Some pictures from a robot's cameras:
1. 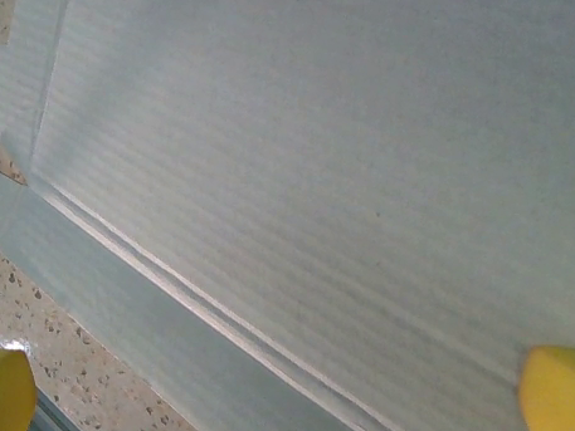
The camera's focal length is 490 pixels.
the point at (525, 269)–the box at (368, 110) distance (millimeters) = 45
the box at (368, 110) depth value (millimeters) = 109
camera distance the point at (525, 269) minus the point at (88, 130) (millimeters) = -57
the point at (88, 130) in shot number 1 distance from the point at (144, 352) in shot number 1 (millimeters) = 72
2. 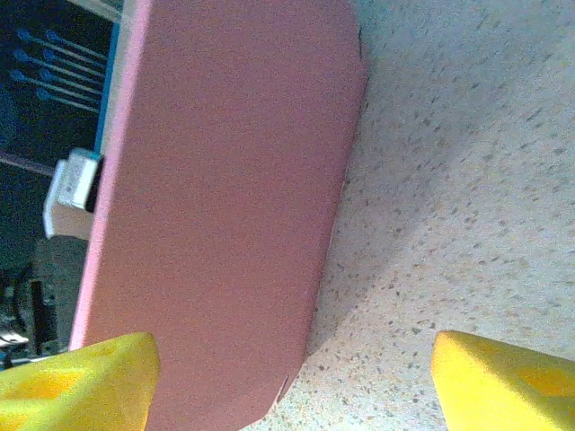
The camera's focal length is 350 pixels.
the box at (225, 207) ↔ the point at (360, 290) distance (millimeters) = 109
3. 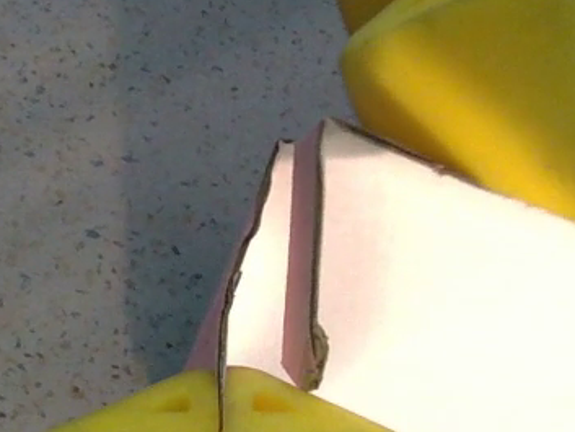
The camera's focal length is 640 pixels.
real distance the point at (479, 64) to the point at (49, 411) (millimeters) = 172
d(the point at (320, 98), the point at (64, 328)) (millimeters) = 136
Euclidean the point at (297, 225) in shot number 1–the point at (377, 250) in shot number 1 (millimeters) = 21
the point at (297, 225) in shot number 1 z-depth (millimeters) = 120
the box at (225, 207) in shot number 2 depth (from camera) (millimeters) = 142
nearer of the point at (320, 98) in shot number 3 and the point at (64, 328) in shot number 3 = point at (64, 328) in shot number 3
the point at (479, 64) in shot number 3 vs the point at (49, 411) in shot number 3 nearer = point at (479, 64) in shot number 3
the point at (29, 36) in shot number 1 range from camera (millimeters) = 165
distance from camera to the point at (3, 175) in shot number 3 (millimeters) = 208
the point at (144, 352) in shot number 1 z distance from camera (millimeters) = 151
